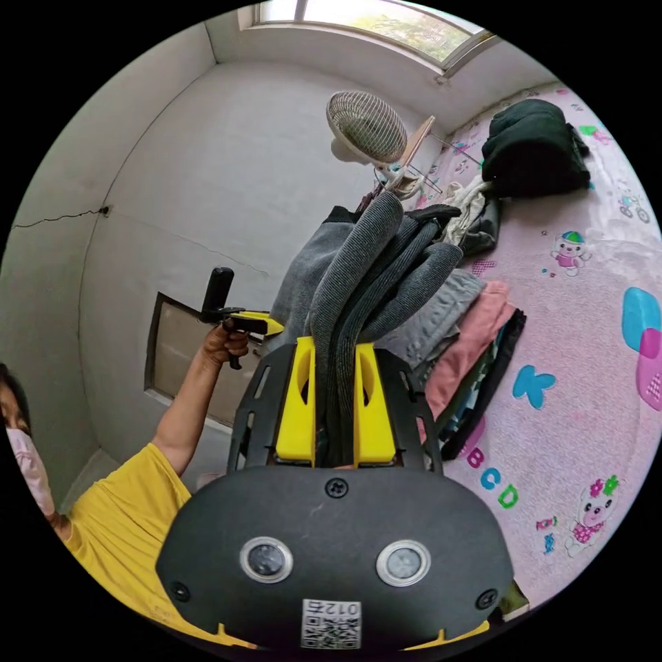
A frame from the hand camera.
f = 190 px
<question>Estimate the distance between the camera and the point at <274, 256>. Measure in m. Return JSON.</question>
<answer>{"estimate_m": 1.39}</answer>
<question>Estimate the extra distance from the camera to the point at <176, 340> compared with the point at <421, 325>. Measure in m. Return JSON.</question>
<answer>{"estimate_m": 1.10}</answer>
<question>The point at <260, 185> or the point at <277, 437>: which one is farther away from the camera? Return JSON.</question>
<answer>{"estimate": "point at <260, 185>"}</answer>
